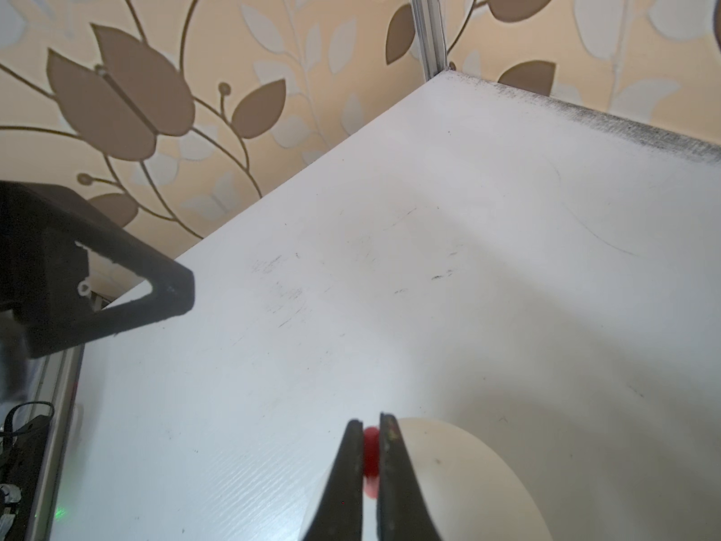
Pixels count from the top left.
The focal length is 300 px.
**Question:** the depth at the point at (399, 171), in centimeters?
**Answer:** About 41.2 cm

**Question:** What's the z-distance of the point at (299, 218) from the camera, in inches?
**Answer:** About 17.0 in

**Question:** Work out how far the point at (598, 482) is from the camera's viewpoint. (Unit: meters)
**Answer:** About 0.181 m

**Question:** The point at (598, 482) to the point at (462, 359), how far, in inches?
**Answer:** About 4.0 in

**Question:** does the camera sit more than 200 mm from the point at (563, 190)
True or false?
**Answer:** True

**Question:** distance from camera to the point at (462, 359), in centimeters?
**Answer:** About 24.8 cm

